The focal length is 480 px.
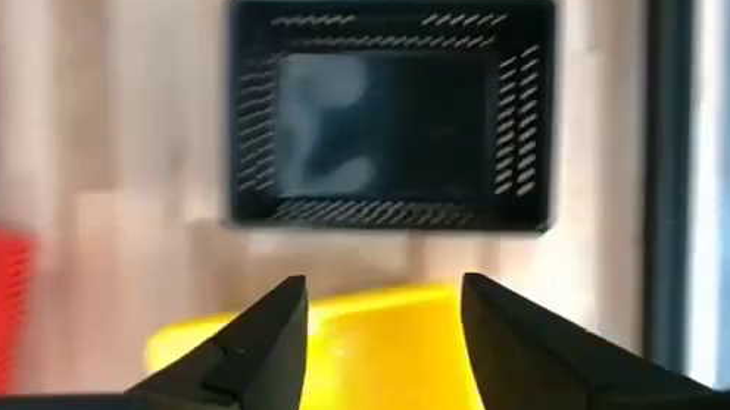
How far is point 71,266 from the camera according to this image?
0.935ft

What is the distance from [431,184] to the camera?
11.28 inches

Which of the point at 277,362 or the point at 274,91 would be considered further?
the point at 274,91

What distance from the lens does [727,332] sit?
296 mm

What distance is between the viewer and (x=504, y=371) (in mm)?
84

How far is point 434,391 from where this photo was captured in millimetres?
293

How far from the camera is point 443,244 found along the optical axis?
0.29m

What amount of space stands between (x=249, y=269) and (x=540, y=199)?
173 mm

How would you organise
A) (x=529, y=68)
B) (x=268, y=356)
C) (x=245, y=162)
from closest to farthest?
1. (x=268, y=356)
2. (x=245, y=162)
3. (x=529, y=68)

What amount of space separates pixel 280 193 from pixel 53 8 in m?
0.18

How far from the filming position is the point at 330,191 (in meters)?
0.29

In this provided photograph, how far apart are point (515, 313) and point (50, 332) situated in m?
0.31

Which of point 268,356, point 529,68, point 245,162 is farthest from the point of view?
point 529,68

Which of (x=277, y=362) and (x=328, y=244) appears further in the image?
(x=328, y=244)

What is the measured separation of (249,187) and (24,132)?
6.14 inches

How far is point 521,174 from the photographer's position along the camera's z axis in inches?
10.76

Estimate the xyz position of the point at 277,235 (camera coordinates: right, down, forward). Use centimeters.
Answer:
(-5.4, 1.9, 28.8)

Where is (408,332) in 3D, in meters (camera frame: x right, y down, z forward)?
(0.026, 0.079, 0.291)

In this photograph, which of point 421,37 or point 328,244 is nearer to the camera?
point 421,37

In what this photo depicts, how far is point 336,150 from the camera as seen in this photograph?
0.934 feet

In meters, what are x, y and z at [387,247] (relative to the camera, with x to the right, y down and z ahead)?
(0.014, 0.026, 0.291)

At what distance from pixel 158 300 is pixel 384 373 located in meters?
0.15

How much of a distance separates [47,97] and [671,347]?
411 mm
